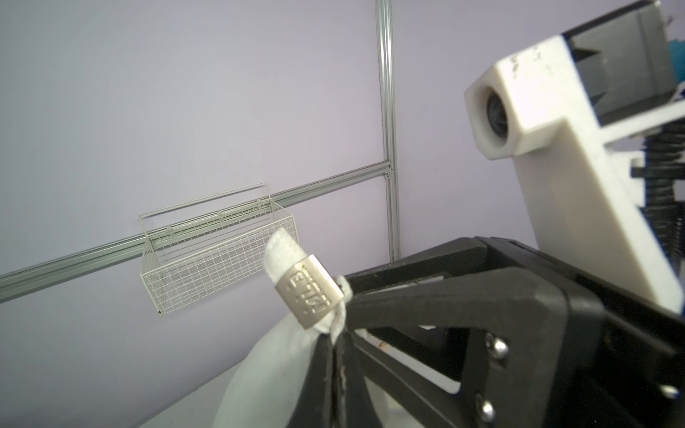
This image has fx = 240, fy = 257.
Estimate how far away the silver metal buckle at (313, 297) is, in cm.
9.1
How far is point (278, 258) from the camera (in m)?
0.09
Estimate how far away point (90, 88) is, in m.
0.41
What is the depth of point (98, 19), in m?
0.39
